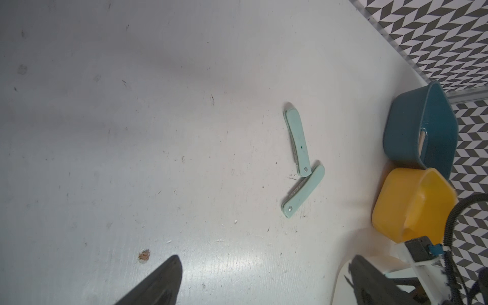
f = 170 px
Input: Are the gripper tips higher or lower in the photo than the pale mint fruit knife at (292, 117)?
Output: Lower.
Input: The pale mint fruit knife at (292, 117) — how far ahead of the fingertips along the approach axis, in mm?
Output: About 183 millimetres.
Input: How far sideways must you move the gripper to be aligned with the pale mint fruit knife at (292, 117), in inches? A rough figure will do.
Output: Right 2 inches.
